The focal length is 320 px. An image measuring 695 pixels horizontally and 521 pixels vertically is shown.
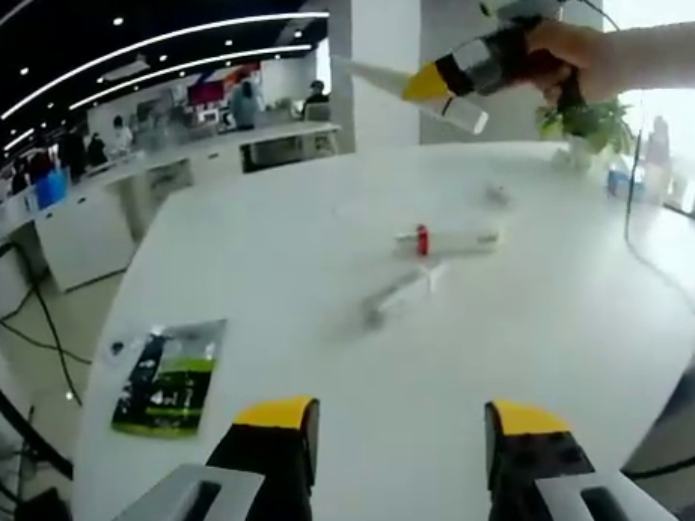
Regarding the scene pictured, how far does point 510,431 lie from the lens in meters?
0.083

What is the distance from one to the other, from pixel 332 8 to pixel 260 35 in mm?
3084

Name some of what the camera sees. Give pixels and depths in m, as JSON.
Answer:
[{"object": "red-capped tube", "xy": [450, 237], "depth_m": 0.434}, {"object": "pale tube", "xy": [397, 298], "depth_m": 0.326}]

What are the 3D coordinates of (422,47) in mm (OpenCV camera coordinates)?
(774, -2511, 3068)

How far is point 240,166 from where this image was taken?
2243mm

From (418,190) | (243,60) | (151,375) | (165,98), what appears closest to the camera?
(151,375)

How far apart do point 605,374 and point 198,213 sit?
84.2 cm

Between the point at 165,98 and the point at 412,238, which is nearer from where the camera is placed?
the point at 412,238

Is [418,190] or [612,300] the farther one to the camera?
[418,190]

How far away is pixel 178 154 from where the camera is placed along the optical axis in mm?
2308

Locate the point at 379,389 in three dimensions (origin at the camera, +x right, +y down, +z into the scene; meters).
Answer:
(0.024, 0.109, 0.255)

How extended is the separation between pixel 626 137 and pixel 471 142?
95.34 inches

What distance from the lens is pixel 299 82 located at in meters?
5.031

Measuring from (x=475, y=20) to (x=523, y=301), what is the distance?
331.9cm

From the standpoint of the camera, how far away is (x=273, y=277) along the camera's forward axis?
436 millimetres

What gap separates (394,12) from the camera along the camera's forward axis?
2.157 m

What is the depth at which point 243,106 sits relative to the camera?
3.734 meters

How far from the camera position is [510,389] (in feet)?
0.751
